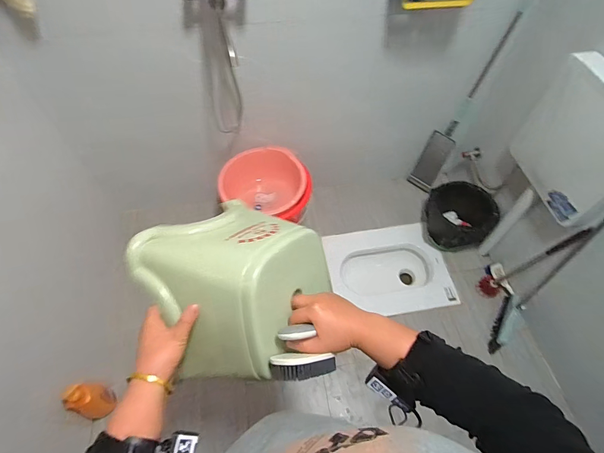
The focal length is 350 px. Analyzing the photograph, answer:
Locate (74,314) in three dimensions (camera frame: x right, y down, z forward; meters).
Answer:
(-0.776, 0.302, 1.207)

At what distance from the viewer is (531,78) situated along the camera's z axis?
42.74 inches

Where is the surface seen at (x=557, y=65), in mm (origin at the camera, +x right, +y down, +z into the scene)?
(743, -467, 976)

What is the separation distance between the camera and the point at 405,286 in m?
1.66

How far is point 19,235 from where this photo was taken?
1.04m

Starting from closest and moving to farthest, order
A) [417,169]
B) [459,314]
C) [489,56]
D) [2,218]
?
[2,218] < [489,56] < [459,314] < [417,169]

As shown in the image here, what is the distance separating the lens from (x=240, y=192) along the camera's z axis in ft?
4.52

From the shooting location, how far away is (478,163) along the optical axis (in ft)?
4.82

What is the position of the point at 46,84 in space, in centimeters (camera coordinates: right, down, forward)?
(-76.1, -42.5, 103.8)

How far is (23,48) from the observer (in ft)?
3.21

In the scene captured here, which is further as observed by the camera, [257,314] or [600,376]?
[600,376]

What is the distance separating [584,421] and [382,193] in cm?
116.4

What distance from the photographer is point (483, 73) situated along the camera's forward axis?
1.28 metres

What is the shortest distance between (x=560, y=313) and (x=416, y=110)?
93.8 centimetres

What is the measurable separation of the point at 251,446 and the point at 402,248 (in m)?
1.30

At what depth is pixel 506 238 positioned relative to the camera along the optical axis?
1.38 m

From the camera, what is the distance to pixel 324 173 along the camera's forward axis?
5.481ft

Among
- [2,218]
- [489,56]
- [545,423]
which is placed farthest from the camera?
[489,56]

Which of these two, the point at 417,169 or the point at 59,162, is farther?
the point at 417,169

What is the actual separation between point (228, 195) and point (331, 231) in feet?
2.05

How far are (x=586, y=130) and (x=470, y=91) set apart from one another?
0.49m

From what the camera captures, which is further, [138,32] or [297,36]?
[297,36]

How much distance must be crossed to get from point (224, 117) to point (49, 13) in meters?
0.54
